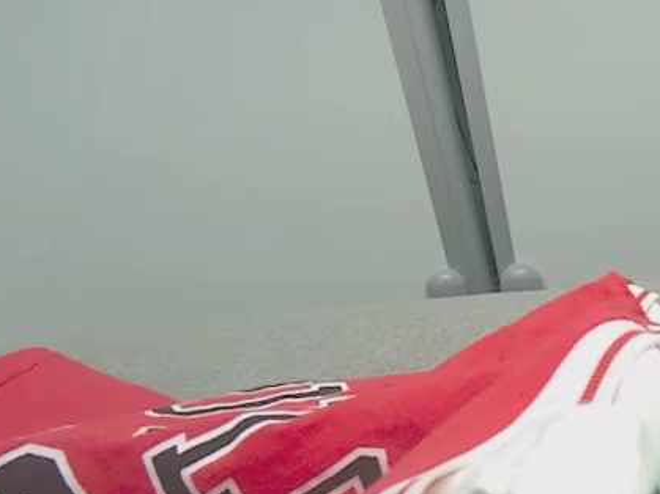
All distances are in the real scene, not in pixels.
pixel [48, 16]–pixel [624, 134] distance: 47.5 cm
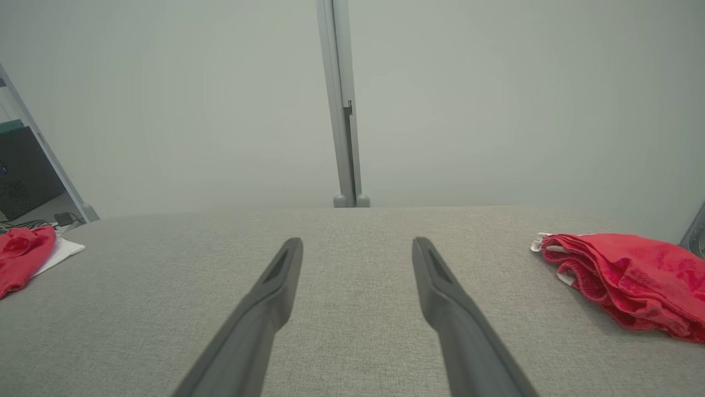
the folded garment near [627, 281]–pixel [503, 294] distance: 10.1 cm
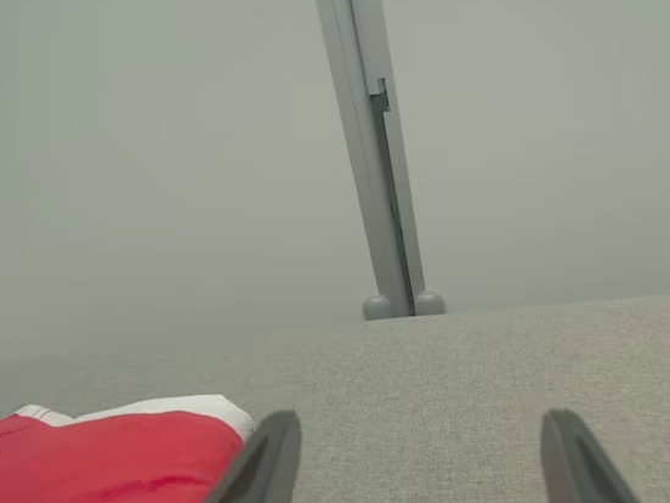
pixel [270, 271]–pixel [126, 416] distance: 51.9 cm
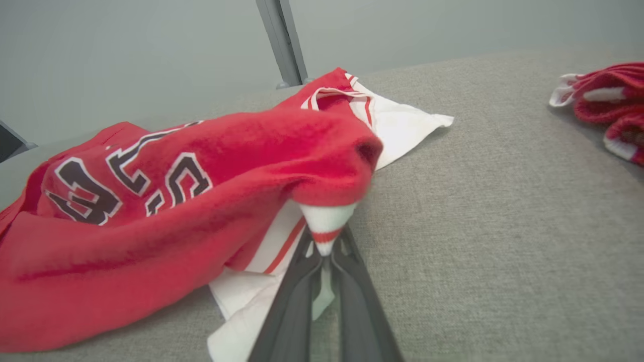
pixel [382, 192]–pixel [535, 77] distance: 19.6 cm
